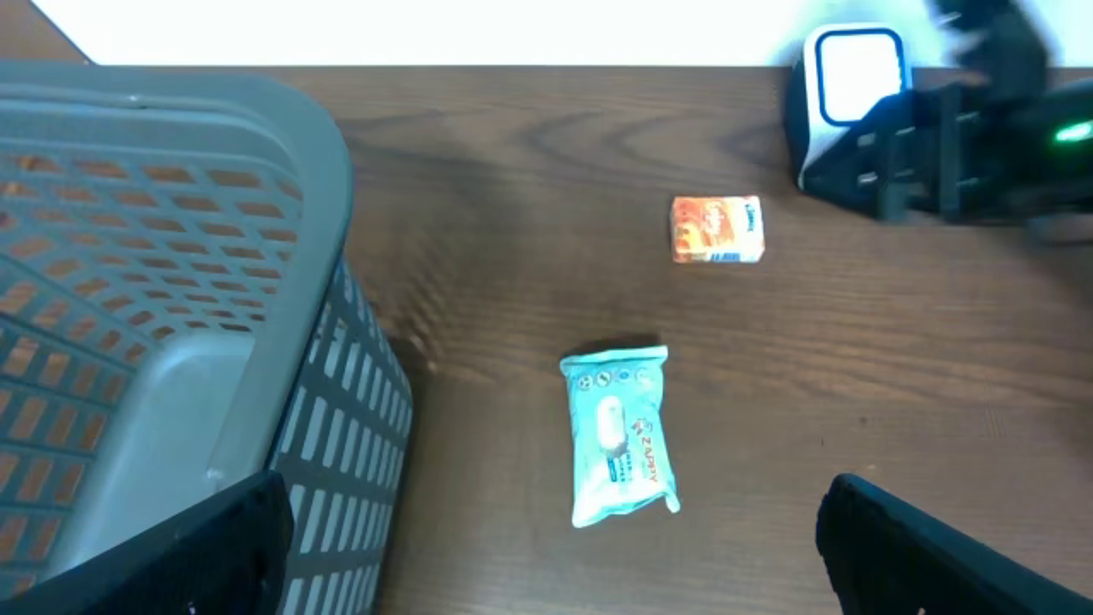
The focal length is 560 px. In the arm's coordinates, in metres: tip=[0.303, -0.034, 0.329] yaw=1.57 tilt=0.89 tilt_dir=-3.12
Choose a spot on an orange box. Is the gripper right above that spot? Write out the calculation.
Orange box: at (714, 221)
Going straight down, the gripper lands at: (563, 552)
Error right in the image ≈ 0.132 m
Error up in the image ≈ 0.260 m
Image right, in the arm's axes = (cos(yaw), sin(yaw)) = (cos(1.57), sin(1.57)) = (0.001, 1.000)
Image up, in the arm's axes = (-sin(yaw), cos(yaw)) = (-1.000, 0.001)
Move = error right · image right + error up · image up = 0.132 · (0.001, 1.000) + 0.260 · (-1.000, 0.001) = (-0.260, 0.132) m
Goal = tip + move = (0.303, -0.034) + (-0.260, 0.132) = (0.043, 0.098) m
Length of the move = √((-0.260)² + 0.132²) = 0.292 m
Lined up (within 0.02 m)? 0.292 ≥ 0.02, so no
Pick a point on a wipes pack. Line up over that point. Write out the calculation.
Wipes pack: at (624, 477)
Going straight down, the gripper lands at: (563, 552)
Error right in the image ≈ 0.044 m
Error up in the image ≈ 0.048 m
Image right, in the arm's axes = (cos(yaw), sin(yaw)) = (cos(1.57), sin(1.57)) = (0.001, 1.000)
Image up, in the arm's axes = (-sin(yaw), cos(yaw)) = (-1.000, 0.001)
Move = error right · image right + error up · image up = 0.044 · (0.001, 1.000) + 0.048 · (-1.000, 0.001) = (-0.048, 0.044) m
Goal = tip + move = (0.303, -0.034) + (-0.048, 0.044) = (0.255, 0.010) m
Length of the move = √((-0.048)² + 0.044²) = 0.065 m
Lined up before the move (within 0.02 m)? 0.065 ≥ 0.02, so no
